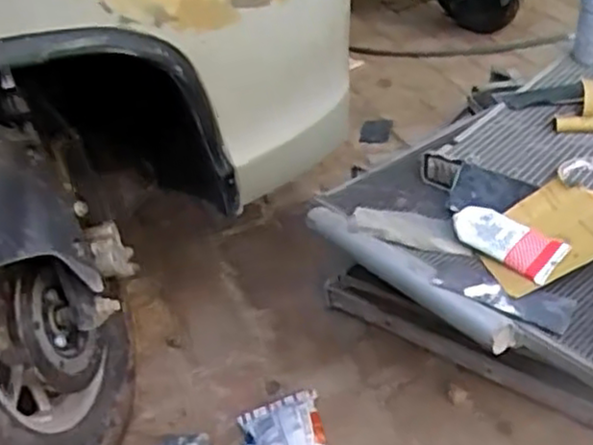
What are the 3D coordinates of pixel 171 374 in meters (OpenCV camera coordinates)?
(-0.184, 0.227, 1.143)

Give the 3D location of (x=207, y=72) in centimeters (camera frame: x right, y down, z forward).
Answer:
(-9.7, -16.5, 80.8)

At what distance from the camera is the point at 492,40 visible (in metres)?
1.932

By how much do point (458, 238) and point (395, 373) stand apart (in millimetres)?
354

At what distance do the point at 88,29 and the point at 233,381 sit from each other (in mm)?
569

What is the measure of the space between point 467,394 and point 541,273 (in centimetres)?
33.7

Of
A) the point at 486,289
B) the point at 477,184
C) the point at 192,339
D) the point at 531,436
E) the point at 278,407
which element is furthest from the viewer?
the point at 192,339

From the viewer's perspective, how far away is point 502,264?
719mm

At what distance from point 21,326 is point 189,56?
37.4 cm

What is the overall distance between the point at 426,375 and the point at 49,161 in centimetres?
57.0

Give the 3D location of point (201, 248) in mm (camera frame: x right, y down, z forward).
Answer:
(-173, 47, 1385)

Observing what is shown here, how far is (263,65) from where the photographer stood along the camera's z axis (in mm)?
864

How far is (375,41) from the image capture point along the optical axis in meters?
2.051

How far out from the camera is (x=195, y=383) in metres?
1.121

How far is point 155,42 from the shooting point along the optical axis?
758 mm

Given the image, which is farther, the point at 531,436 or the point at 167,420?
the point at 167,420

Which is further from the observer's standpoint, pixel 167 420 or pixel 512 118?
pixel 167 420

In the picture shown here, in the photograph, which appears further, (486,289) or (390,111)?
(390,111)

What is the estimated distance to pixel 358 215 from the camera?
0.818 meters

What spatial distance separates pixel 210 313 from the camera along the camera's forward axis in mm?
1228

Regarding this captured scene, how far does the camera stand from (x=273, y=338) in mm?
1164

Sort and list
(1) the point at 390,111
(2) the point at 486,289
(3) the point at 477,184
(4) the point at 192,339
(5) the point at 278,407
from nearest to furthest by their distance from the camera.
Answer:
(2) the point at 486,289, (3) the point at 477,184, (5) the point at 278,407, (4) the point at 192,339, (1) the point at 390,111

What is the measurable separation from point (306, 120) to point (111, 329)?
38.8cm
